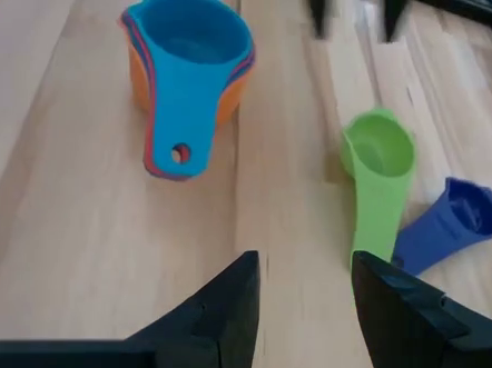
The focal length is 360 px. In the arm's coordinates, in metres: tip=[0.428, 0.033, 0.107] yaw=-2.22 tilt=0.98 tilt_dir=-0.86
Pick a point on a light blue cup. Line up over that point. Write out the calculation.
Light blue cup: at (188, 33)
Going straight down, the gripper lands at: (231, 345)
Gap right in the picture ≈ -0.057 m
Gap up in the picture ≈ 0.194 m
Picture right, in the arm's axes = (cos(yaw), sin(yaw)) = (cos(-2.22), sin(-2.22)) = (-0.605, -0.797)
Picture up, in the arm's axes = (-sin(yaw), cos(yaw)) = (0.797, -0.605)
Move = gap right × picture right + gap up × picture up = -0.057 × (-0.605, -0.797) + 0.194 × (0.797, -0.605) = (0.189, -0.072) m
New position = tip + move = (0.428, 0.033) + (0.189, -0.072) = (0.617, -0.039) m
Distance to move = √(0.189² + (-0.072)²) = 0.202 m
Lined up to begin with (within 0.02 m)? 0.202 ≥ 0.02, so no
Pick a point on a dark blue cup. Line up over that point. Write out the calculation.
Dark blue cup: at (461, 221)
Going straight down, the gripper lands at: (231, 345)
Gap right in the picture ≈ 0.185 m
Gap up in the picture ≈ 0.109 m
Picture right, in the arm's axes = (cos(yaw), sin(yaw)) = (cos(-2.22), sin(-2.22)) = (-0.605, -0.797)
Picture up, in the arm's axes = (-sin(yaw), cos(yaw)) = (0.797, -0.605)
Move = gap right × picture right + gap up × picture up = 0.185 × (-0.605, -0.797) + 0.109 × (0.797, -0.605) = (-0.025, -0.213) m
New position = tip + move = (0.428, 0.033) + (-0.025, -0.213) = (0.403, -0.180) m
Distance to move = √((-0.025)² + (-0.213)²) = 0.214 m
Lined up to begin with (within 0.02 m)? 0.214 ≥ 0.02, so no
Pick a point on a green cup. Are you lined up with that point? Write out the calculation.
Green cup: at (376, 149)
Going straight down, the gripper lands at: (231, 345)
Gap right in the picture ≈ 0.105 m
Gap up in the picture ≈ 0.158 m
Picture right, in the arm's axes = (cos(yaw), sin(yaw)) = (cos(-2.22), sin(-2.22)) = (-0.605, -0.797)
Picture up, in the arm's axes = (-sin(yaw), cos(yaw)) = (0.797, -0.605)
Move = gap right × picture right + gap up × picture up = 0.105 × (-0.605, -0.797) + 0.158 × (0.797, -0.605) = (0.062, -0.179) m
New position = tip + move = (0.428, 0.033) + (0.062, -0.179) = (0.490, -0.146) m
Distance to move = √(0.062² + (-0.179)²) = 0.189 m
Lined up (within 0.02 m)? 0.189 ≥ 0.02, so no
